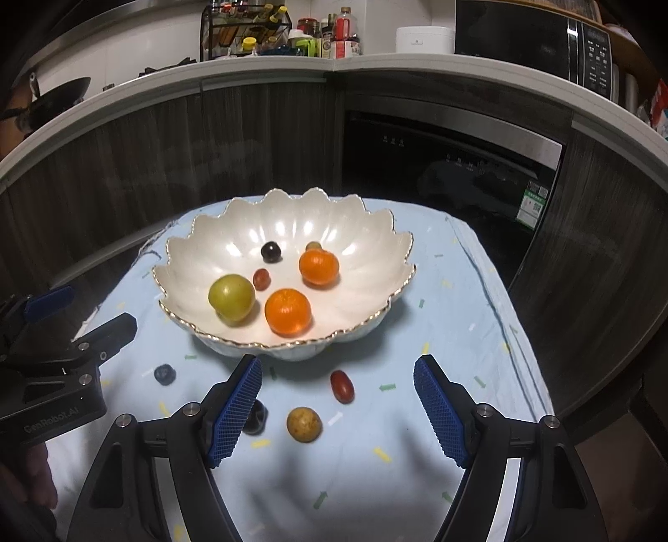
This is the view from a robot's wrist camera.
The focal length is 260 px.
Say whether the red grape-like fruit at (x=341, y=386) is located less than 300 millimetres from the camera that shot this. Return a boolean.
True
Compare the depth of the surface at (x=274, y=175) and the dark round fruit at (x=256, y=417). Which is farther? Tell me briefly.
The surface at (x=274, y=175) is the more distant one.
Of the round yellow-brown fruit at (x=304, y=423) and the surface at (x=440, y=125), which is a longer way from the camera? Tell me briefly.
the surface at (x=440, y=125)
What's the z-distance of the built-in appliance at (x=451, y=166) from the camera? Roughly is fine. Tell me briefly.
Depth: 456 millimetres.
Under 100 millimetres from the camera, the surface at (x=402, y=341)? Return a boolean.
False
